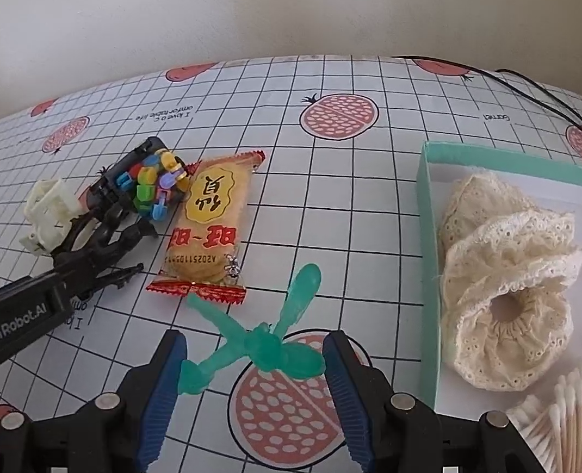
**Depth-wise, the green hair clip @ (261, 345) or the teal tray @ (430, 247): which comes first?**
the green hair clip

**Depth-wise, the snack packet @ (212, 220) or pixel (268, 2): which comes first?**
the snack packet @ (212, 220)

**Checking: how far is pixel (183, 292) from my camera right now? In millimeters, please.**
169 millimeters

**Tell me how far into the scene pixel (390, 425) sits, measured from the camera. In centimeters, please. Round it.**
7 centimeters

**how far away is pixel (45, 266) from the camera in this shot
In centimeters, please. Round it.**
21 centimeters

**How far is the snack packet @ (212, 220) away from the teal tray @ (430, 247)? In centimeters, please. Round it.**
11 centimeters

